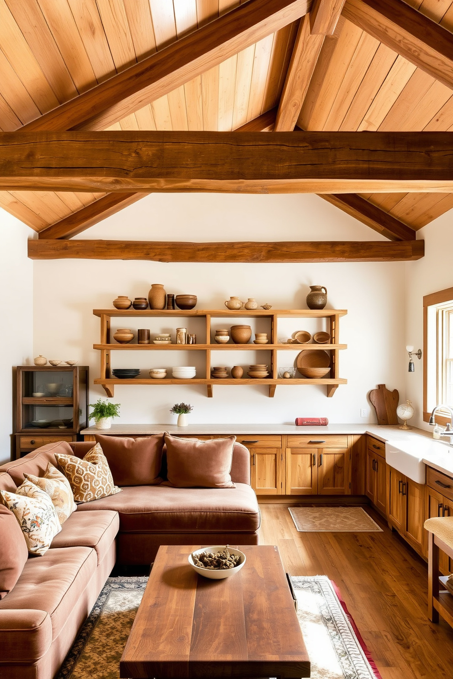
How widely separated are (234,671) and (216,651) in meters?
0.09

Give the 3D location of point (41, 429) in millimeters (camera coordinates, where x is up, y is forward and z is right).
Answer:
(-920, 4766, -1884)

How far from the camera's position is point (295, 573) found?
3.31 metres

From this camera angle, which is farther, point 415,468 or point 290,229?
point 290,229

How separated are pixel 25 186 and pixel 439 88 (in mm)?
2892

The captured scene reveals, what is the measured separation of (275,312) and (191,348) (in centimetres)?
99

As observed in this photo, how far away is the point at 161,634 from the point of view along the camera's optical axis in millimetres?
1811

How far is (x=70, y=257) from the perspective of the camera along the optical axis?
5.22m

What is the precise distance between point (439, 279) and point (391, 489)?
6.69 feet

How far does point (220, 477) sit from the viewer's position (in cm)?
372

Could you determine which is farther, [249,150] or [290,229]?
[290,229]

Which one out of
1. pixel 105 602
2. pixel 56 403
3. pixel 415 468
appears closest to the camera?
pixel 105 602

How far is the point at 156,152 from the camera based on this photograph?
2.87 metres

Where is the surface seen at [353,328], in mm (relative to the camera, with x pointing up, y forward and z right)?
(124, 5418, 1469)

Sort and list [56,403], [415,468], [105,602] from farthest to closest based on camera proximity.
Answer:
[56,403] > [415,468] > [105,602]

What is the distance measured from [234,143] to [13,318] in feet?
10.1

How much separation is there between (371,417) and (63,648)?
407 cm

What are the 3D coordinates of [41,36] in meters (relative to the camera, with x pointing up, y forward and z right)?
(1.82, 2.80, -1.11)

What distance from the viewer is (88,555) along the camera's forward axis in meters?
2.58

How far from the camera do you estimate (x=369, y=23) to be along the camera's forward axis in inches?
119

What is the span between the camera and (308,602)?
2875mm

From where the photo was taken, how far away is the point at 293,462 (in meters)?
4.85

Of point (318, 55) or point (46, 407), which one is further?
point (46, 407)
